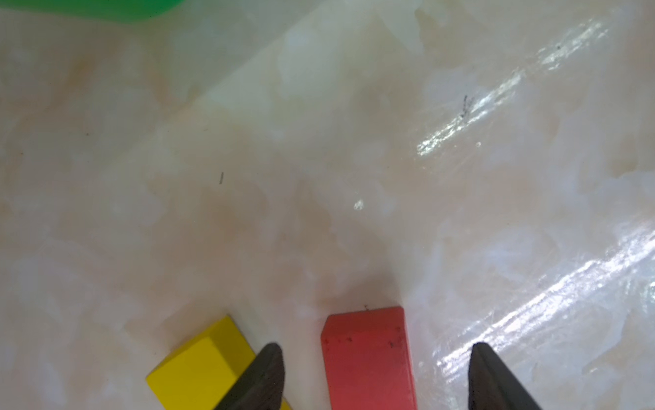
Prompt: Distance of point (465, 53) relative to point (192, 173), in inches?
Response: 4.3

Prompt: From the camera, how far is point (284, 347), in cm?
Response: 14.1

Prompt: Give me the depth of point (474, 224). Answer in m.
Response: 0.116

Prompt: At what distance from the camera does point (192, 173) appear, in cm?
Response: 13.5

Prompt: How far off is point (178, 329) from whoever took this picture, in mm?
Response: 149

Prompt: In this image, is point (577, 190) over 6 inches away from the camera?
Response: no

